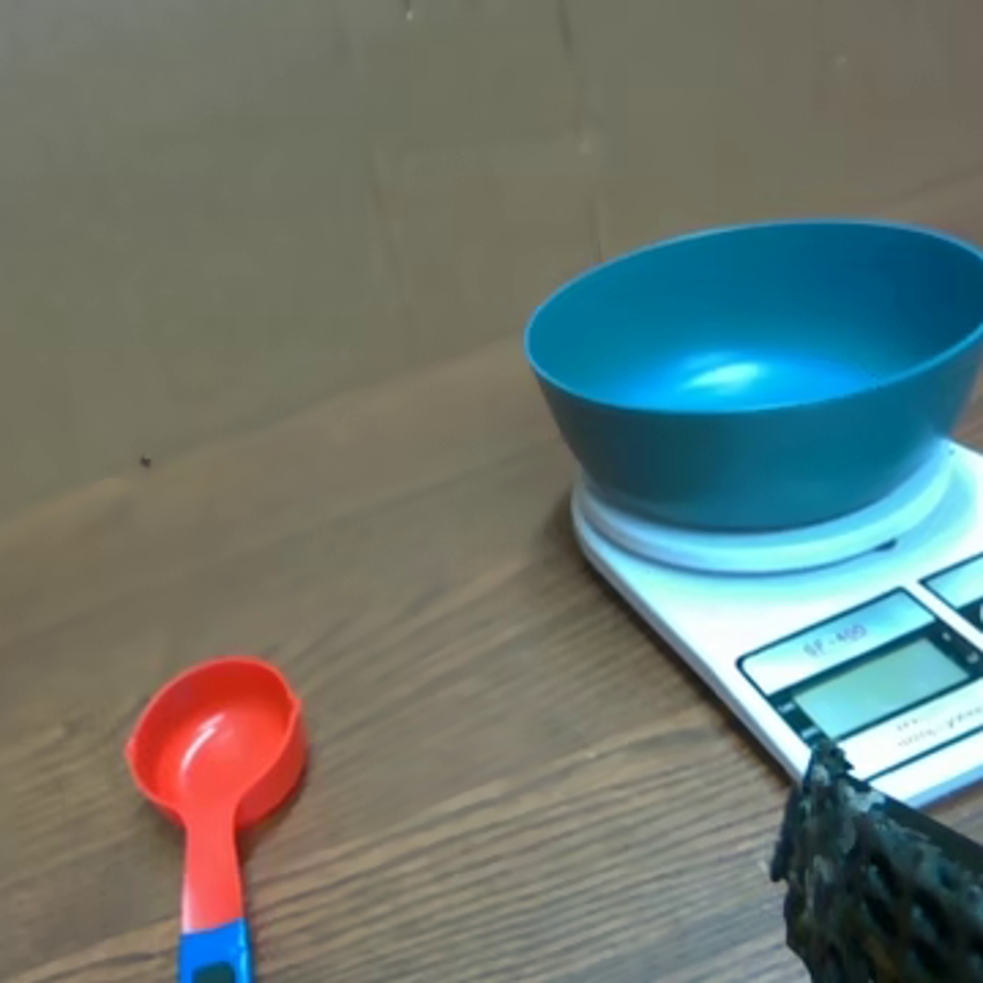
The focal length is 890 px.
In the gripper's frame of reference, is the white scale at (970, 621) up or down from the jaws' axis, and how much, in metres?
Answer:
0.092 meters down
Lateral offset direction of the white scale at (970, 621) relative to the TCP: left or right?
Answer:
Right
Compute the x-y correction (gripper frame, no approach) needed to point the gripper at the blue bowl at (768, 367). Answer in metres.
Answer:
0.183 meters right and 0.054 meters down
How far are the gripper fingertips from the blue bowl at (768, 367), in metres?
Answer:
0.373 meters
